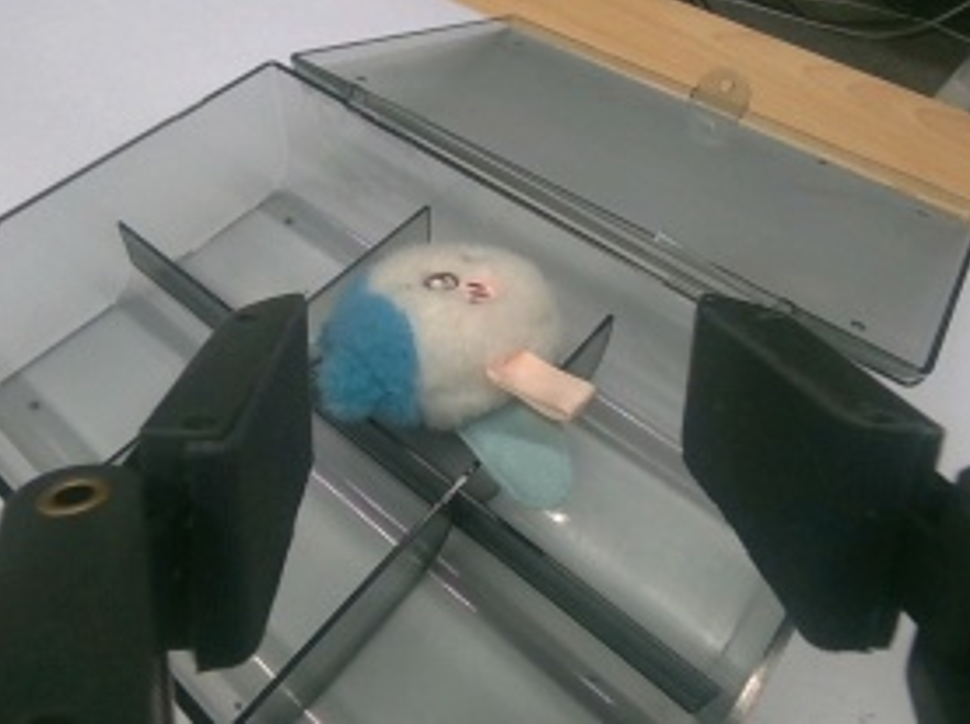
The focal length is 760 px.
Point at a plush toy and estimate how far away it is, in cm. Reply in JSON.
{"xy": [439, 341], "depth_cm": 15.4}
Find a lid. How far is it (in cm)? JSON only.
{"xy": [779, 225], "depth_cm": 23.3}
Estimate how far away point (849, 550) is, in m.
0.073
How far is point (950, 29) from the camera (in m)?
1.497
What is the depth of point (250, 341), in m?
0.086
